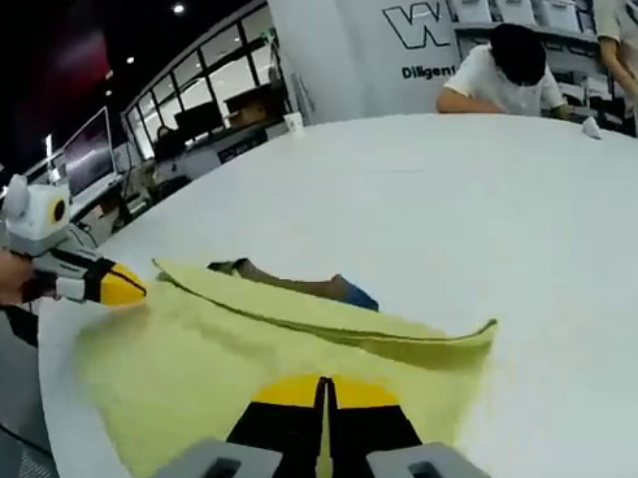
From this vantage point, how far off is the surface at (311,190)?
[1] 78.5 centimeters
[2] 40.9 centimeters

[2] 40.9 centimeters

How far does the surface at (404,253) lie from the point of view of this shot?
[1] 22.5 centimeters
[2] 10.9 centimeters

[1] 22.5 centimeters

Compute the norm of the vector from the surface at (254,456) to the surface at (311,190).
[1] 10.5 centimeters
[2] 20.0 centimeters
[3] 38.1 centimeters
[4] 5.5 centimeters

[3] 38.1 centimeters

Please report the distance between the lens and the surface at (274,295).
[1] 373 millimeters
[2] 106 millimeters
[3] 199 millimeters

[3] 199 millimeters

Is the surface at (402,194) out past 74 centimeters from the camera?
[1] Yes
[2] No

[2] No

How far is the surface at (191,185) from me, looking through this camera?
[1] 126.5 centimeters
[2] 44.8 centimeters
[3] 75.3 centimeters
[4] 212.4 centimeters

[3] 75.3 centimeters

